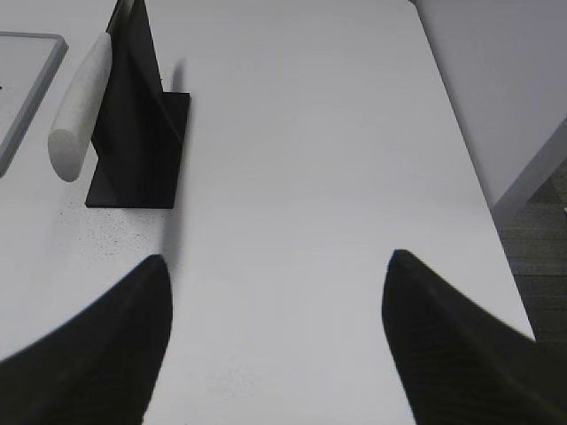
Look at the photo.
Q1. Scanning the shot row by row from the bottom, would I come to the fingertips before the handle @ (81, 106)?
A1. Yes.

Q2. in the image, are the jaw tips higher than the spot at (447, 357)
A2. Yes.

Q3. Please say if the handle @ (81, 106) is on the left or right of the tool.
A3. I'd say left.

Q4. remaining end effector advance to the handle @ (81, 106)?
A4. Close to 17.2 cm.

